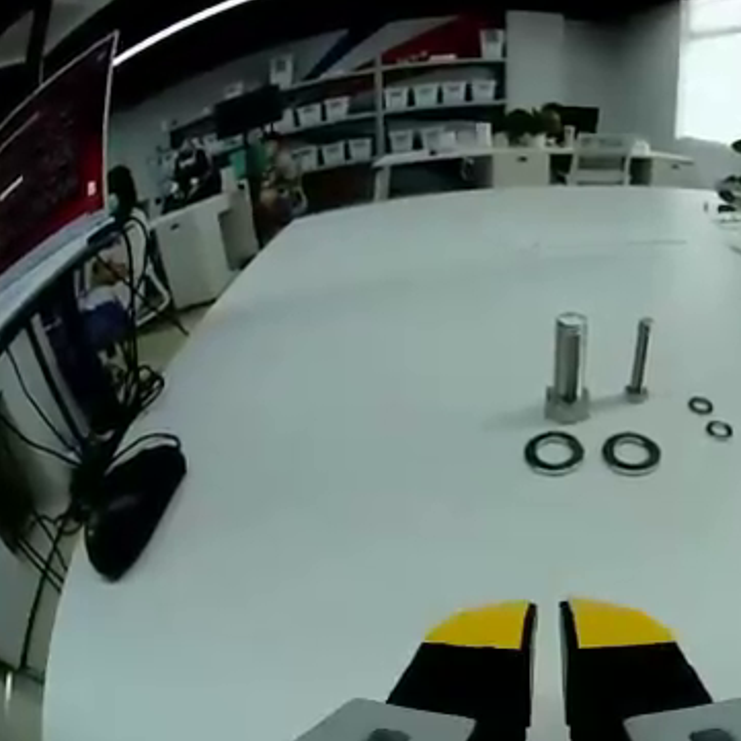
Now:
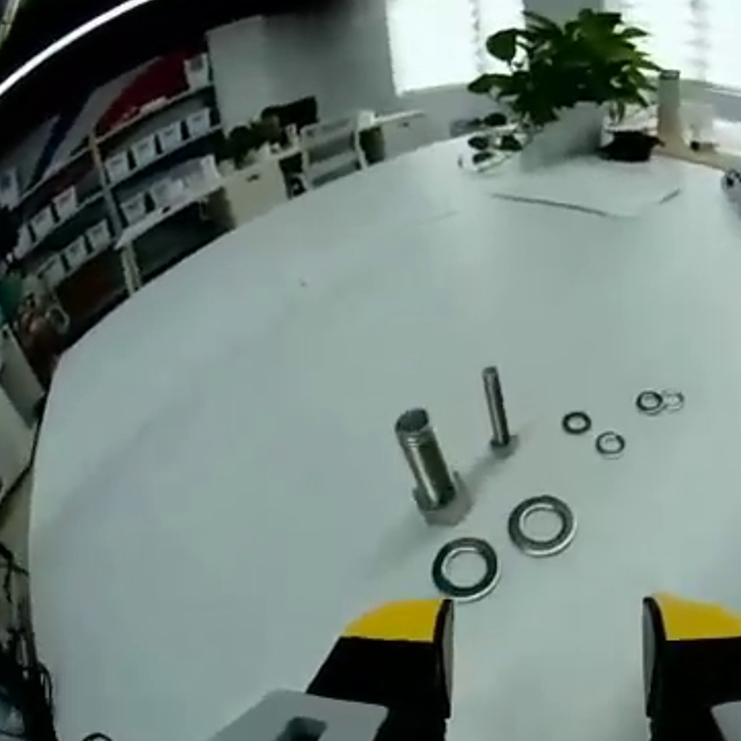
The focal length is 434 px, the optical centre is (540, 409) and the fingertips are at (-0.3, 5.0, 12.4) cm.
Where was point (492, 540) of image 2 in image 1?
[587, 445]
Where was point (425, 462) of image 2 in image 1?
[567, 353]
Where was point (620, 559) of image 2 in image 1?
[680, 505]
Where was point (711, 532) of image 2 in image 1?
out of view
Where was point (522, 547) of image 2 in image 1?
[608, 461]
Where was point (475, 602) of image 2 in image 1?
[550, 476]
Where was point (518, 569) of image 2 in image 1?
[597, 472]
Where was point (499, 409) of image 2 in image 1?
[641, 361]
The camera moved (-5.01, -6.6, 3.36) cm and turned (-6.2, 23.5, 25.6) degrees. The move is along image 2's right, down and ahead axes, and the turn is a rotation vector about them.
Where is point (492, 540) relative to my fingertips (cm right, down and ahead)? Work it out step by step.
Match in image 1: (587, 445)
Lens distortion: small
Corrected for the turn = (587, 445) rotated by (6.2, -23.5, -25.6) degrees = (412, 415)
Disparity in y = 415 − 540 = -125 px
Pixels from centre = 415 − 409 = 6 px
Depth = (focal length × move down − pixels from centre × move ahead) ÷ disparity = (434 × (-6.6) − 6 × 3.36) ÷ (-125) = (-2864.4 − 20.16) ÷ (-125) = -2884.56 ÷ (-125) = 23.1 cm
Right of the camera ≈ -2.6 cm
Down from the camera ≈ 7.2 cm
Offset = (right, down, depth) − fingertips = (-2.6, 7.2, 23.1) − (-0.3, 5.0, 12.4) = (-2.3, 2.2, 10.7) cm
Is that point where the fingertips would close? no
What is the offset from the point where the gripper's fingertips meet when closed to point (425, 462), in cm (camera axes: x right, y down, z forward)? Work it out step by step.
Match in image 1: (567, 353)
Lens distortion: small
Corrected for the turn = (567, 353) rotated by (6.2, -23.5, -25.6) degrees = (345, 335)
Disparity in y = 335 − 462 = -127 px
Pixels from centre = 335 − 409 = -74 px
Depth = (focal length × move down − pixels from centre × move ahead) ÷ disparity = (434 × (-6.6) − (-74) × 3.36) ÷ (-127) = (-2864.4 − (-248.64)) ÷ (-127) = -2615.76 ÷ (-127) = 20.6 cm
Right of the camera ≈ -5.6 cm
Down from the camera ≈ 2.6 cm
Offset = (right, down, depth) − fingertips = (-5.6, 2.6, 20.6) − (-0.3, 5.0, 12.4) = (-5.3, -2.4, 8.2) cm
Is that point where the fingertips would close? no
